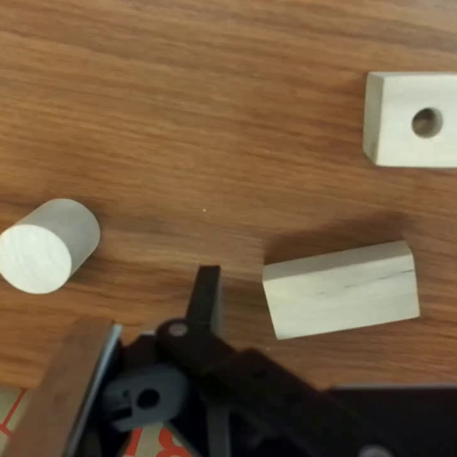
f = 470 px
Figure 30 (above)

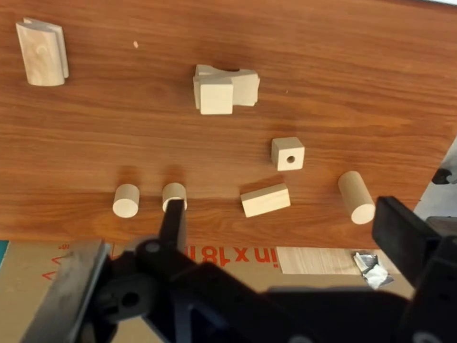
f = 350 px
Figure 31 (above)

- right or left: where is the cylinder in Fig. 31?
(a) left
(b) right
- (b) right
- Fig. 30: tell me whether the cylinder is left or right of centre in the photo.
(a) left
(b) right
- (a) left
